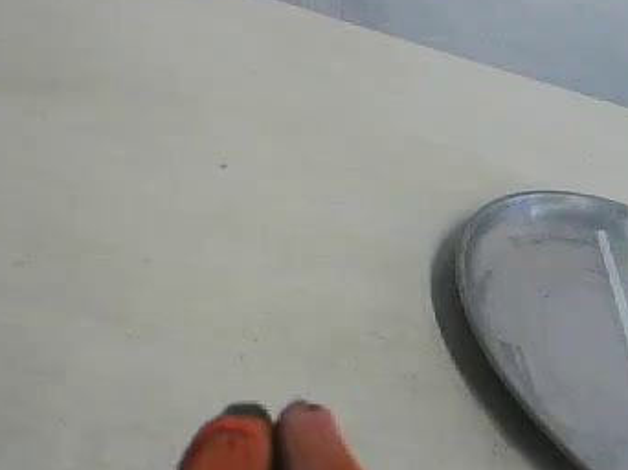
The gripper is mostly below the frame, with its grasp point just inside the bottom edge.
Relative to the gripper, how far over to the left or right is the plate @ (548, 380)? No need to be exact.
13 centimetres to the right

How far does the plate @ (548, 380) lie from the point of view of this shot? No need to be exact.
43 centimetres

